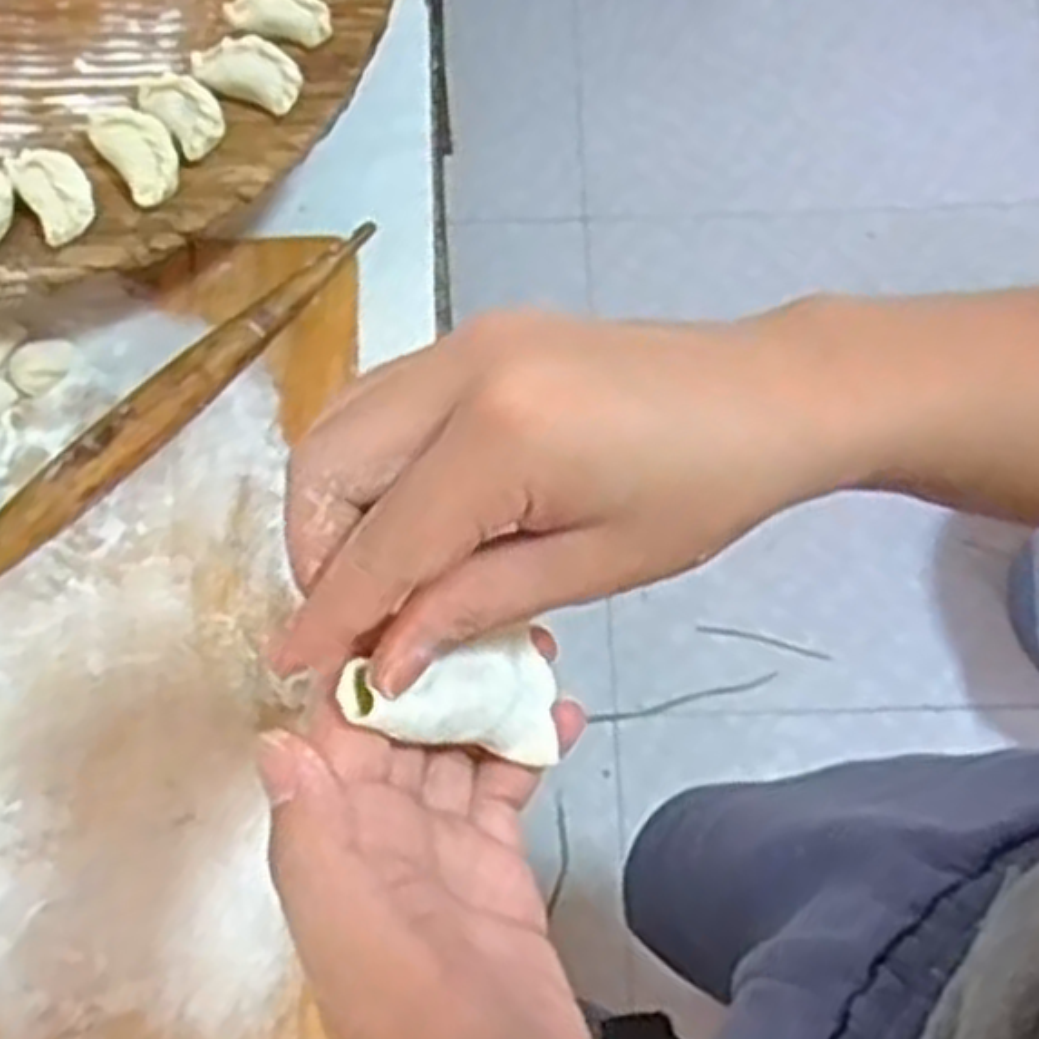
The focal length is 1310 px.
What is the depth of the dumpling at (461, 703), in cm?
31.4
